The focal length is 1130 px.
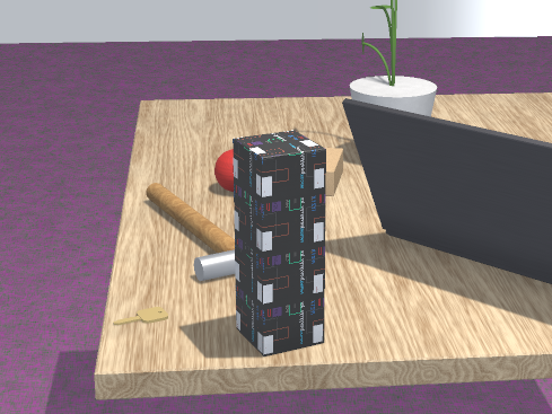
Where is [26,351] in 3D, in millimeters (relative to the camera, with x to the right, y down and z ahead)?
(-557, 323, 2565)

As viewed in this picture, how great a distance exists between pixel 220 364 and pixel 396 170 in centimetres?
34.0

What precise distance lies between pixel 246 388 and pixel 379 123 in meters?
0.342

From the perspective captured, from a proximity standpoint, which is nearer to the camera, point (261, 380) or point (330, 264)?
point (261, 380)

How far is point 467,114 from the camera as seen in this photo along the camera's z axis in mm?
1894

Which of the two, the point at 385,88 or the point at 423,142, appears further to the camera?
the point at 385,88

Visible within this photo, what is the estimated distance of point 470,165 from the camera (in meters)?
1.193

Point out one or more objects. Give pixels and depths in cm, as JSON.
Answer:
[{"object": "laptop", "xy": [508, 203], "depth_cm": 119.6}, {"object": "key", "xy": [146, 316], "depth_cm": 116.9}, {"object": "box", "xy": [280, 240], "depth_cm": 105.5}, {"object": "hammer", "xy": [199, 230], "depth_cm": 135.2}]

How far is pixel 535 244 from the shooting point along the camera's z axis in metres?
1.213

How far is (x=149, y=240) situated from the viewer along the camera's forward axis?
1371 mm

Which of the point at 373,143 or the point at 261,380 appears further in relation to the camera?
the point at 373,143

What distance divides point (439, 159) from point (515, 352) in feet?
0.781

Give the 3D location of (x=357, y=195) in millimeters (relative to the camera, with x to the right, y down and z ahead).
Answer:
(109, -15, 1517)

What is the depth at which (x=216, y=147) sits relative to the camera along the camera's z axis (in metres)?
1.725

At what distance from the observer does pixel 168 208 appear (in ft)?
4.687

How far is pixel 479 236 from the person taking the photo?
1268mm

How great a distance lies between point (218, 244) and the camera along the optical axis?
4.293ft

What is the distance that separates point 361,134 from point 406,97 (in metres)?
0.302
